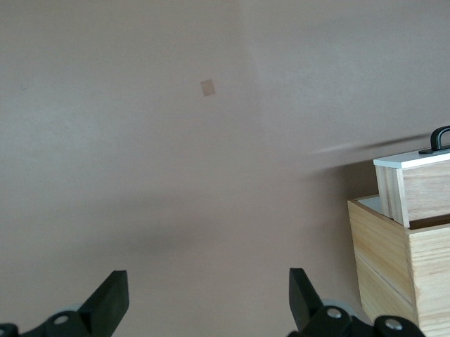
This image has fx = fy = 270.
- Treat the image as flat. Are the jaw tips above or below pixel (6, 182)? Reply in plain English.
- In the image, the jaw tips are below pixel (6, 182).
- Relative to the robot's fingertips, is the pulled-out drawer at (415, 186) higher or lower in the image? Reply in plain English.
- The pulled-out drawer at (415, 186) is higher in the image.
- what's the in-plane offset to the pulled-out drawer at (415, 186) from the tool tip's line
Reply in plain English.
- I'd say 314 millimeters right and 14 millimeters up.
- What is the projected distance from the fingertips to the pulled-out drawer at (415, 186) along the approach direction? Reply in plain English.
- Still 275 millimeters.
